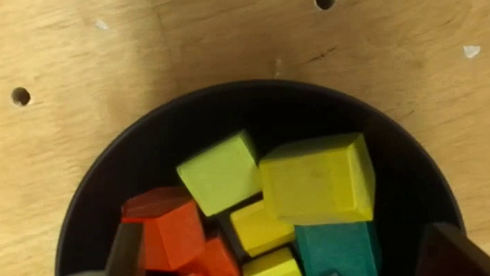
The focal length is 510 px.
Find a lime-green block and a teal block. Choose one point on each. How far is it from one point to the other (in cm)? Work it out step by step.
Lime-green block: pixel (219, 175), depth ≈ 22.8 cm
Teal block: pixel (337, 245), depth ≈ 23.8 cm
Difference across the image ≈ 6.4 cm
Depth difference = 23.8 - 22.8 = 1.0 cm
Distance = √(difference across the image² + depth difference²) = √(6.4² + 1.0²) = 6.5 cm
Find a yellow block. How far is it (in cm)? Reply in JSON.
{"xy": [272, 274], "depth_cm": 24.8}
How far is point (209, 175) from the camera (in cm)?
22.8
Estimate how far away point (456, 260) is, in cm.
14.0
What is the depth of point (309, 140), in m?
0.233
